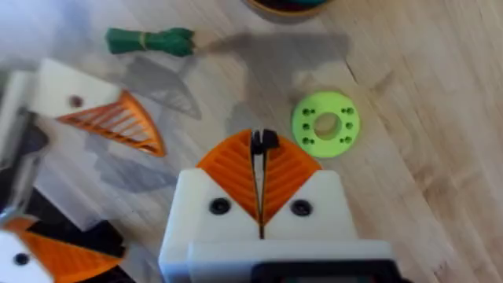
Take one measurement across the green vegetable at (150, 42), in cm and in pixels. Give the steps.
Physical span ≈ 10.1 cm
Edges: (106, 42), (193, 42)
Span in the image = 193 − 106 = 87 px
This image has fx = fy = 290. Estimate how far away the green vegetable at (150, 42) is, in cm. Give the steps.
Distance = focal length × physical span ÷ span in the image = 290 × 10.1 ÷ 87 = 33.7 cm
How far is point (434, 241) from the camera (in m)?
0.459
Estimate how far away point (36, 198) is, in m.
0.403
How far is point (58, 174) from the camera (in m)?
0.396
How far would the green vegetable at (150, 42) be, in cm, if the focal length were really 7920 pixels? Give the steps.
Distance = focal length × physical span ÷ span in the image = 7920 × 10.1 ÷ 87 = 919.4 cm
